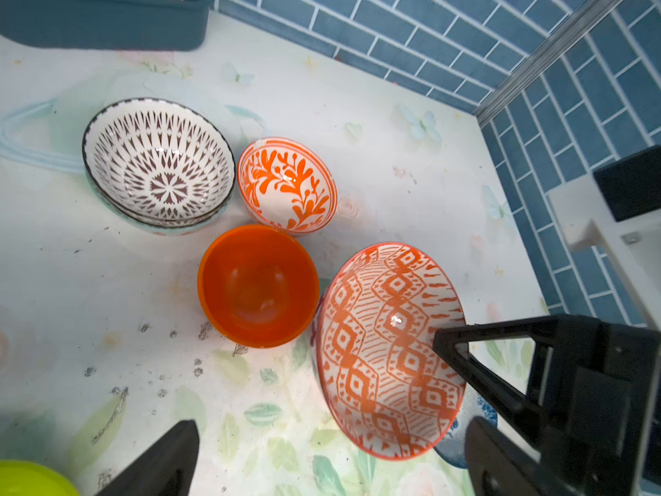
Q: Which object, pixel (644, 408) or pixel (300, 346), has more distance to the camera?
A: pixel (300, 346)
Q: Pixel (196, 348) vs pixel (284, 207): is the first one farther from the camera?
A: no
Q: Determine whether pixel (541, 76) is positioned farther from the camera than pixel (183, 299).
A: yes
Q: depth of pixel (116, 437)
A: 21.3 cm
